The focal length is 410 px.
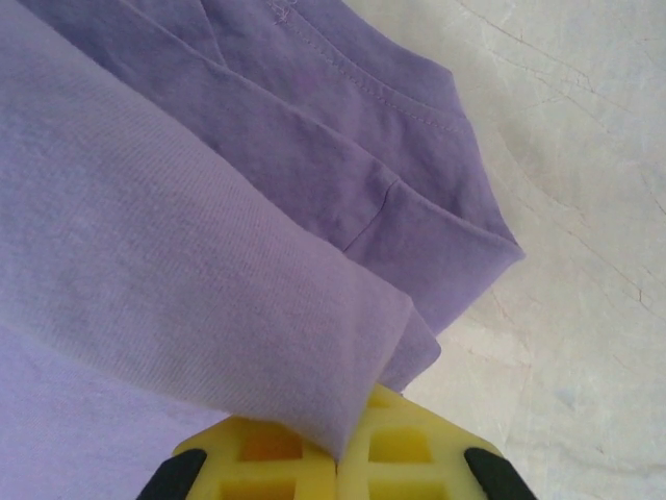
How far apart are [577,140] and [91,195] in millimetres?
195

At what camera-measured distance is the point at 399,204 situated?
0.564 ft

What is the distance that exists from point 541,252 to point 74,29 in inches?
8.36

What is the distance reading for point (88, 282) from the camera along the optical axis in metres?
0.061

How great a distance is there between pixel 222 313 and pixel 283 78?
0.423 feet

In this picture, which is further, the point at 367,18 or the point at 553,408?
the point at 553,408

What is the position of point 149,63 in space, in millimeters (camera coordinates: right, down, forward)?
(-69, -73, 156)

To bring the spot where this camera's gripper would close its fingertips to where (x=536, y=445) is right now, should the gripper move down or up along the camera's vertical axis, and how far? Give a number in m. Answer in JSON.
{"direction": "down", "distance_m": 0.060}

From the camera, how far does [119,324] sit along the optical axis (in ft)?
0.202

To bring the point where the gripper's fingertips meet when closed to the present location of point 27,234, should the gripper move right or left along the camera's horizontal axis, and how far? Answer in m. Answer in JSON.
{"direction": "left", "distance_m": 0.046}

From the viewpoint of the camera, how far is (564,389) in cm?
19.6

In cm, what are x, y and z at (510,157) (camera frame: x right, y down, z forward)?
(8.0, -4.1, 17.9)

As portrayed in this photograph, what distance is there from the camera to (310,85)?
0.546 ft

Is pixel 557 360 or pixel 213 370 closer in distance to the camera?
pixel 213 370

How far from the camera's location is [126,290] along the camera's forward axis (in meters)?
0.061

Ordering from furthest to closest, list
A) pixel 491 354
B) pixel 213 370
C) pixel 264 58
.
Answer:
pixel 491 354 → pixel 264 58 → pixel 213 370

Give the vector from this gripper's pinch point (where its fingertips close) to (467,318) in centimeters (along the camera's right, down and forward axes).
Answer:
(6.2, -0.5, 9.3)

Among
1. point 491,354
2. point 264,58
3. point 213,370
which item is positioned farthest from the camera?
point 491,354

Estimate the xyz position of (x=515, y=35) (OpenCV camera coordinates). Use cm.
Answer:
(8.0, -9.2, 17.3)

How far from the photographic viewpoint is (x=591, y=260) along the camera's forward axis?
0.189 meters

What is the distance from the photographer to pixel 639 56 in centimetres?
18.0

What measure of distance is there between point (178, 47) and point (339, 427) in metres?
0.154

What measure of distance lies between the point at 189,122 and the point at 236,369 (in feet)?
0.408

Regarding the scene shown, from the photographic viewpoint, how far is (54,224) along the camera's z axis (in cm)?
6.0

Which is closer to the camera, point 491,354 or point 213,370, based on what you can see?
point 213,370

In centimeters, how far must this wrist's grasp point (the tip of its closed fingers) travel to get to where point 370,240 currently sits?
9.1

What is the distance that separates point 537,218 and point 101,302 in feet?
0.588
